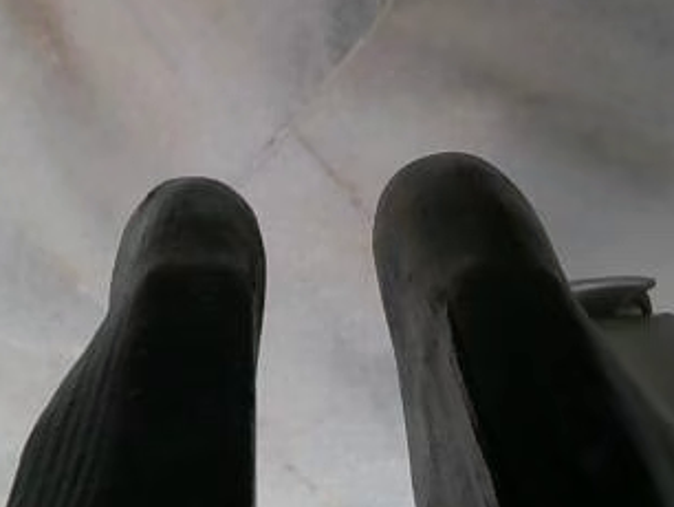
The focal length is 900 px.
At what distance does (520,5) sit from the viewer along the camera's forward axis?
0.62m

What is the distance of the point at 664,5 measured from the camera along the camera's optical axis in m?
0.62

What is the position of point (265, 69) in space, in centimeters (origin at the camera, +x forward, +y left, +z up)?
(63.5, 5.2, 13.2)

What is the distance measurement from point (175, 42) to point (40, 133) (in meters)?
0.12

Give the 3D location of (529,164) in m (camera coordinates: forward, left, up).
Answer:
(0.642, -0.134, 0.064)

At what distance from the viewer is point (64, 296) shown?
26.06 inches

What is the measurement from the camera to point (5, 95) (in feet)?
2.10

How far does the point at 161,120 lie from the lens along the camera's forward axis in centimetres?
64.1

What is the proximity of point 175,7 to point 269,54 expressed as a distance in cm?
7.7

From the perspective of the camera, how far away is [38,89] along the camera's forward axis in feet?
2.10

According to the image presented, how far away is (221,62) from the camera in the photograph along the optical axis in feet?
2.08

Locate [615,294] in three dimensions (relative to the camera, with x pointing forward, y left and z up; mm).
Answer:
(327, -97, -14)

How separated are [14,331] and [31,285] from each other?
0.04 meters

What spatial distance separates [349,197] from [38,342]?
0.846ft

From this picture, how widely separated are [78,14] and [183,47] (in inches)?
3.23

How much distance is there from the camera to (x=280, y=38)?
2.072 ft

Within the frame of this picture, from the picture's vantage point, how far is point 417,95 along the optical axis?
25.06 inches
